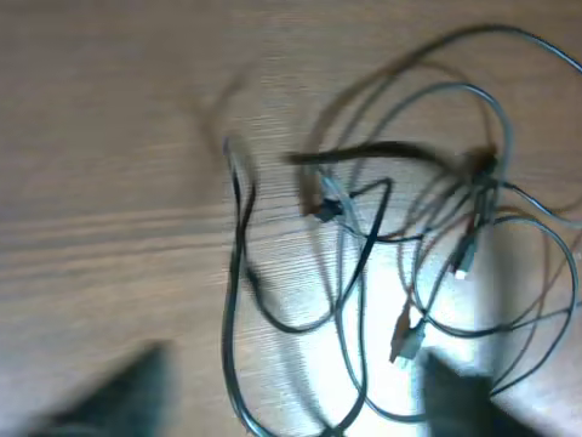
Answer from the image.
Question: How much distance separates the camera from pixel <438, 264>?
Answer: Around 30.9 centimetres

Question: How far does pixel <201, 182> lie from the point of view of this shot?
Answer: Around 25.5 centimetres

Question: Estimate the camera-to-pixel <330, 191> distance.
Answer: Around 27.5 centimetres

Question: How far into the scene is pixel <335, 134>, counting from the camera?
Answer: Around 26.7 centimetres

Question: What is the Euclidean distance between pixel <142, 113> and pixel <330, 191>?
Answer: Around 13.1 centimetres

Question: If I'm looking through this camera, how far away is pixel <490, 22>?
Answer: Around 27.3 centimetres

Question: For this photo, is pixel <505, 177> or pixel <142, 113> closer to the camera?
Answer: Pixel <142, 113>

